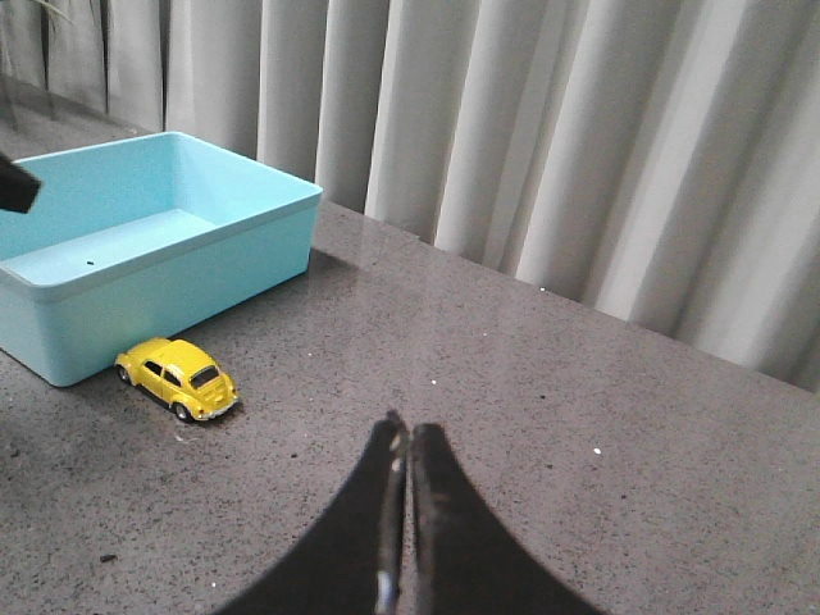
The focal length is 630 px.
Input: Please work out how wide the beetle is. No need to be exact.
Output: 48 mm
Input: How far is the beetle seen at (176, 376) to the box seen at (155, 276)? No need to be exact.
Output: 92 mm
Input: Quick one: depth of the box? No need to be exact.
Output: 525 mm
